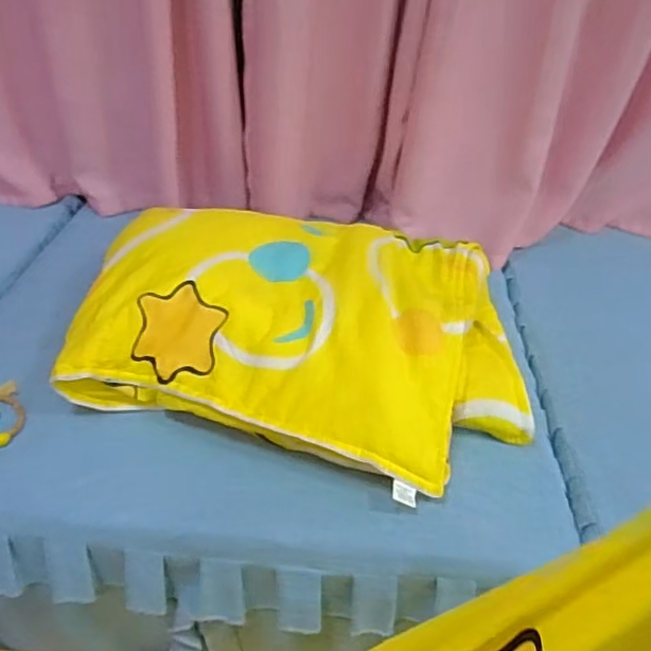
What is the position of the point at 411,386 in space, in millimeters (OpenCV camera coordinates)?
(127, 90, 946)

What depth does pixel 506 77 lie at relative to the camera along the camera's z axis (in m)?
1.357

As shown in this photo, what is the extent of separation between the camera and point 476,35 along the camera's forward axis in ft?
4.321

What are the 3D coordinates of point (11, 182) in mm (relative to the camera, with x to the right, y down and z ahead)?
(-811, -367, 1661)

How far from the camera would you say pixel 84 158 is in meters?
1.631

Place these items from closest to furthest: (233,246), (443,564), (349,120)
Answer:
1. (443,564)
2. (233,246)
3. (349,120)

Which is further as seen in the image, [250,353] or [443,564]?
[250,353]

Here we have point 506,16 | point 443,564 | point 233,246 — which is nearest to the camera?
point 443,564

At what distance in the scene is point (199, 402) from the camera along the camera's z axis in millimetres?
964

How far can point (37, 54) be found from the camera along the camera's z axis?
1.503m

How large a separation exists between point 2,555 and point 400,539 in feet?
1.832

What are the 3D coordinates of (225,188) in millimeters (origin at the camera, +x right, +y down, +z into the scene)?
(-250, -341, 1615)

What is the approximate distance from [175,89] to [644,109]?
1090 millimetres

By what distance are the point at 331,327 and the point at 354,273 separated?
0.451 feet

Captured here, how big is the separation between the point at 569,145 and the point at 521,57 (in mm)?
254

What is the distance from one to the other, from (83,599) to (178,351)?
0.386 metres

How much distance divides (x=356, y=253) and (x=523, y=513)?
1.669 feet

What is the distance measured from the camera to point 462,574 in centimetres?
85.8

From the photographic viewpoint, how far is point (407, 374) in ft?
3.127

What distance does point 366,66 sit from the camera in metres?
1.434

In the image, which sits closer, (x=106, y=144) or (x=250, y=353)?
(x=250, y=353)

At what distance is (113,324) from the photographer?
0.993 m

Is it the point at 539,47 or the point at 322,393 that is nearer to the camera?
the point at 322,393
